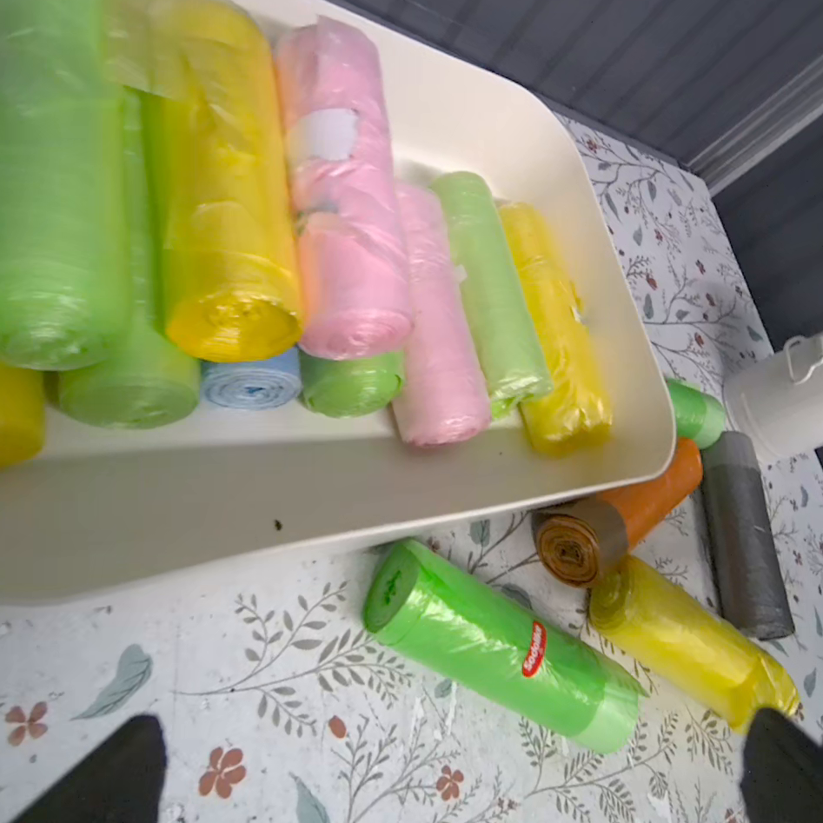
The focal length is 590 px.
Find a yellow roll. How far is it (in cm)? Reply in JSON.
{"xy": [644, 612], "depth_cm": 33.1}
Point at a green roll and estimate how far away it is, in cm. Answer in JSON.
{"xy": [435, 615], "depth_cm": 25.1}
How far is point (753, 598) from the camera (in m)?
0.413
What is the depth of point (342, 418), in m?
0.293
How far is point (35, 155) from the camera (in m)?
0.173
